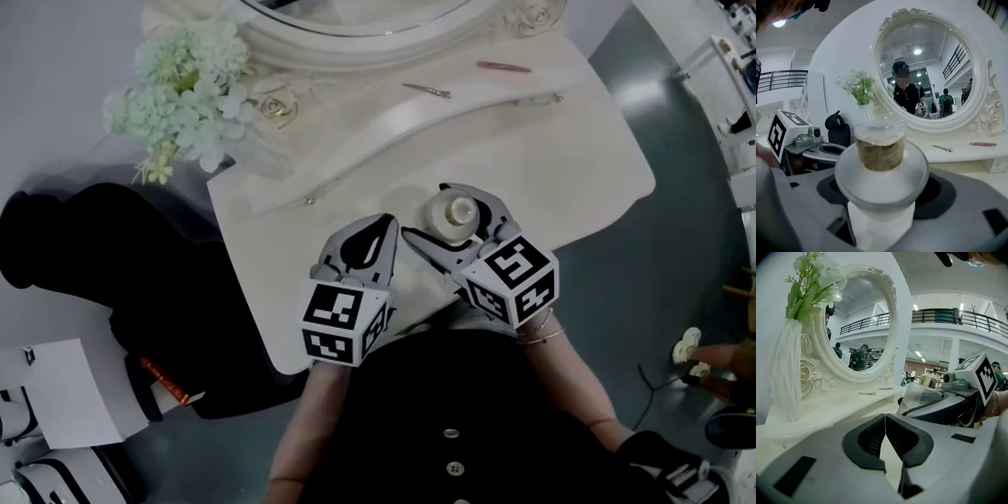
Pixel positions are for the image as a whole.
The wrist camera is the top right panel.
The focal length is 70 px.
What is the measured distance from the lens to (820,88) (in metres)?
0.837

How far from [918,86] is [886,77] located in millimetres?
167

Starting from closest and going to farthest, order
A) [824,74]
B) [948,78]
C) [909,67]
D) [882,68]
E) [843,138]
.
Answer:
[948,78], [909,67], [882,68], [843,138], [824,74]

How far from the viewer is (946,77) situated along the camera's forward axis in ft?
0.758

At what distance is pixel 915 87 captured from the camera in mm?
304

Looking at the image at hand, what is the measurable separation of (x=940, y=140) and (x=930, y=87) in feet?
0.761

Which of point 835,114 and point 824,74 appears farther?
point 824,74

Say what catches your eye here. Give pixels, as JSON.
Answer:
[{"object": "container", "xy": [881, 147]}]

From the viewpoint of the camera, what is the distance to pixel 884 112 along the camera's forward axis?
0.349m

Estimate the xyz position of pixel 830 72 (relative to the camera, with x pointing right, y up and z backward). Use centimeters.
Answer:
(-64.3, 67.0, -71.8)

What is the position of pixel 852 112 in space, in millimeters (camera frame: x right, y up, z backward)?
(-250, 116, -608)

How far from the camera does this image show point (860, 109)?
30.3 cm

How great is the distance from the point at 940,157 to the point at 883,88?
0.355 meters

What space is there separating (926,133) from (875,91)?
0.977ft

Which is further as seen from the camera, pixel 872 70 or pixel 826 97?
pixel 826 97

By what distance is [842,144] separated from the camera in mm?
575

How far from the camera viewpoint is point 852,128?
2.175ft

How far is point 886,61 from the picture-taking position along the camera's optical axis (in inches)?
12.95
